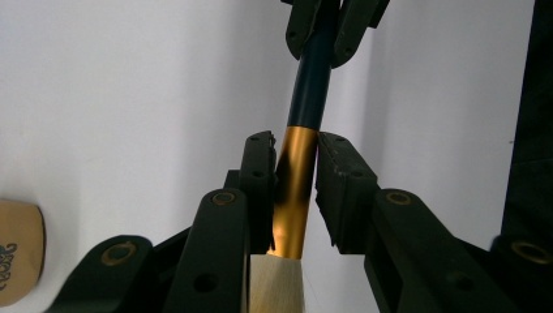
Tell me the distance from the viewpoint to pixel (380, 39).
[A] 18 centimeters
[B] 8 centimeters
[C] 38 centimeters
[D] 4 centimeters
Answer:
[A]
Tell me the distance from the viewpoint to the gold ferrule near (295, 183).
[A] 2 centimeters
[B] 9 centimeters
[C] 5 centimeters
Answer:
[B]
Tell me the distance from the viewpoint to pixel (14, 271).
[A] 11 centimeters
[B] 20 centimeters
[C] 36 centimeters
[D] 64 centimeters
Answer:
[B]
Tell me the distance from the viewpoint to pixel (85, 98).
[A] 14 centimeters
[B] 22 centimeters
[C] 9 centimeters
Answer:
[B]
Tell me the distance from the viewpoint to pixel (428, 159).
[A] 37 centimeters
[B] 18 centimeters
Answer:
[B]
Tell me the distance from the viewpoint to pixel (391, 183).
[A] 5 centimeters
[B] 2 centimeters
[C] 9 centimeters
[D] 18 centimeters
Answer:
[D]
